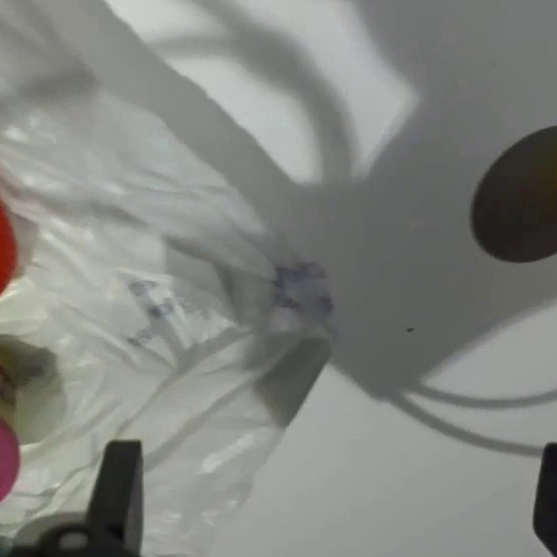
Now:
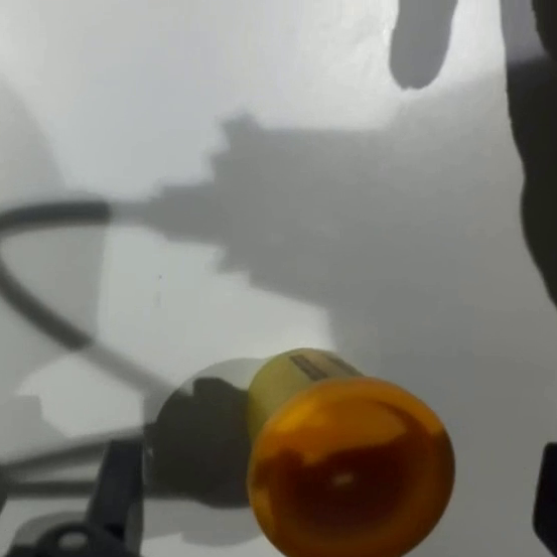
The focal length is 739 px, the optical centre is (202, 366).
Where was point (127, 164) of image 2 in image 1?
out of view
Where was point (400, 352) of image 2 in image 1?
out of view
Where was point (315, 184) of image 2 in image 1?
out of view
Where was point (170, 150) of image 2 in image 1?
out of view
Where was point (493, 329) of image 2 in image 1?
out of view
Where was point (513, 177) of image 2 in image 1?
out of view
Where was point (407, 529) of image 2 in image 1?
out of view
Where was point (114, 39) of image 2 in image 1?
out of view
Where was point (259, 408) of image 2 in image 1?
out of view
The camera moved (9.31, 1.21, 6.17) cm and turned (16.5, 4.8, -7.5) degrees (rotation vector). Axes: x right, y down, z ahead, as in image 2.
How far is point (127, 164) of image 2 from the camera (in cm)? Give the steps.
In image 1: out of view, so can't triangulate
Estimated depth ≈ 20.4 cm
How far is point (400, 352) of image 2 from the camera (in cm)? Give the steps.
In image 1: out of view, so can't triangulate
Estimated depth ≈ 23.0 cm
